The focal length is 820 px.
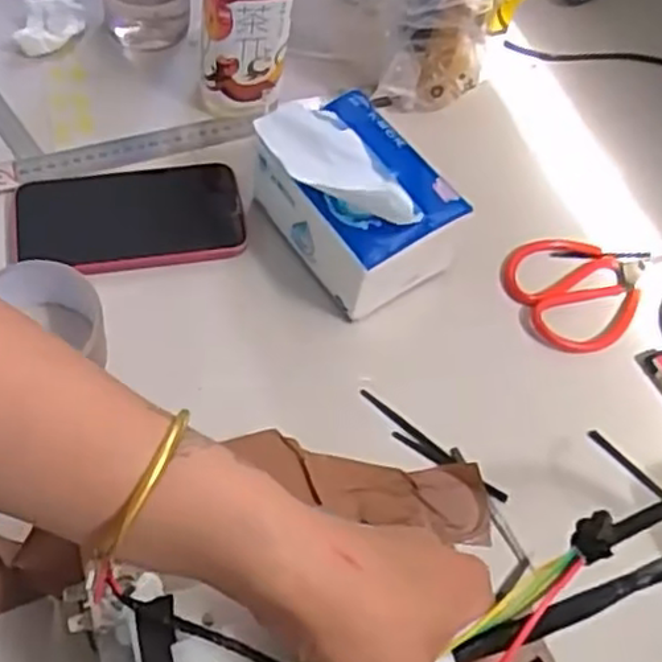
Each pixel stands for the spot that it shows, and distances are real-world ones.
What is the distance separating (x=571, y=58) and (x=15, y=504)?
0.627 m

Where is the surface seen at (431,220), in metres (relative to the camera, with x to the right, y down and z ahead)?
(0.062, -0.071, 0.523)

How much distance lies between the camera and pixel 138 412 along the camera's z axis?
310 millimetres

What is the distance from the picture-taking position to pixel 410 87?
640 mm

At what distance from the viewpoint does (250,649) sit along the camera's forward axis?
339 mm

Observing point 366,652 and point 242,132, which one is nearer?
point 366,652

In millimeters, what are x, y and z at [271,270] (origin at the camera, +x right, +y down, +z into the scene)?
(-43, -44, 574)

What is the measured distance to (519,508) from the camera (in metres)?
0.524

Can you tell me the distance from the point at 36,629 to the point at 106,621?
0.303 feet

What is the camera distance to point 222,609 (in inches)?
13.88

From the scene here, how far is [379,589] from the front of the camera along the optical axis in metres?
0.314

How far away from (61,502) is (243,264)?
0.980 ft

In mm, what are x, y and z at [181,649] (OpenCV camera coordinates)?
(-63, 129, 347)

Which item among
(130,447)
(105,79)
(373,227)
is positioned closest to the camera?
(130,447)

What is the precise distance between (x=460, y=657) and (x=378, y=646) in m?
0.050

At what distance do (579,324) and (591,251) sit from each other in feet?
0.221

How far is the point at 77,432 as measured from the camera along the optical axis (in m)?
0.292

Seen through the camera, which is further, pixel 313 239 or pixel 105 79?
pixel 105 79

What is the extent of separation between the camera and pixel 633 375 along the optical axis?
0.584 metres

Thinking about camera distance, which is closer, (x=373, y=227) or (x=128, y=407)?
(x=128, y=407)

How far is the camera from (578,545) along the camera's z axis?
14.55 inches

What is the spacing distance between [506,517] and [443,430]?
0.062 m

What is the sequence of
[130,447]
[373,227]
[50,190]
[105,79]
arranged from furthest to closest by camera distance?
[105,79] > [50,190] > [373,227] > [130,447]
